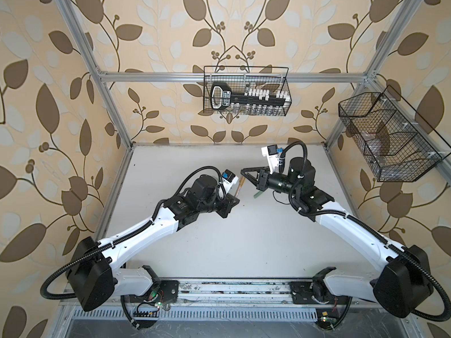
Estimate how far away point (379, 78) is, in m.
0.888
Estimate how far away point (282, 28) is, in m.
0.794
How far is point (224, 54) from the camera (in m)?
0.872
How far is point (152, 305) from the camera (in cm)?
72.0
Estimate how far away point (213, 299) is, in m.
0.740
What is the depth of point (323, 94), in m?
1.015
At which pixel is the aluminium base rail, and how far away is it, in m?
(209, 299), 0.738 m
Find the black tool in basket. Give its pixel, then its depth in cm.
(222, 98), 85.4 cm
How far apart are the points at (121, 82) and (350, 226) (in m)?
1.040
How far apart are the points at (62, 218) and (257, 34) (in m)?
0.991
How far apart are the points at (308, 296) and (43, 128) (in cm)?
104.9
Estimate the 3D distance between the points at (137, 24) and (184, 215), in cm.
74.9
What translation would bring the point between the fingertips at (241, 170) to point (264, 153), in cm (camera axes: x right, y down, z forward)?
6.6, -5.4, -6.7
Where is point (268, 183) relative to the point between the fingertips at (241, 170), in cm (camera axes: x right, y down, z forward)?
7.7, 4.0, -6.8
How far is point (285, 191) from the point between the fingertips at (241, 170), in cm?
16.5
